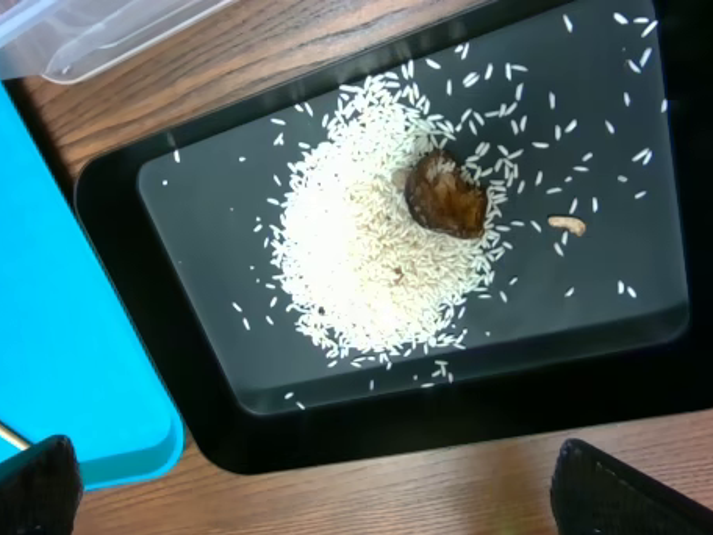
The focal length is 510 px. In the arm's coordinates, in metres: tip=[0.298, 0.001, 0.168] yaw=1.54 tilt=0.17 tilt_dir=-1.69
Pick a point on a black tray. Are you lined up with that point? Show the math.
Black tray: at (601, 357)
Going straight down, the gripper lands at: (374, 213)
Error right in the picture ~ 0.119 m
Error up in the picture ~ -0.069 m
Picture right, in the arm's axes = (cos(yaw), sin(yaw)) = (cos(1.54), sin(1.54)) = (0.031, 1.000)
Picture up, in the arm's axes = (-sin(yaw), cos(yaw)) = (-1.000, 0.031)
Move = error right * picture right + error up * picture up = 0.119 * (0.031, 1.000) + (-0.069) * (-1.000, 0.031) = (0.073, 0.117) m
New position = tip + move = (0.298, 0.001) + (0.073, 0.117) = (0.371, 0.118) m
Length of the move = sqrt(0.073**2 + 0.117**2) = 0.138 m
Lined up (within 0.02 m)? 0.138 >= 0.02, so no
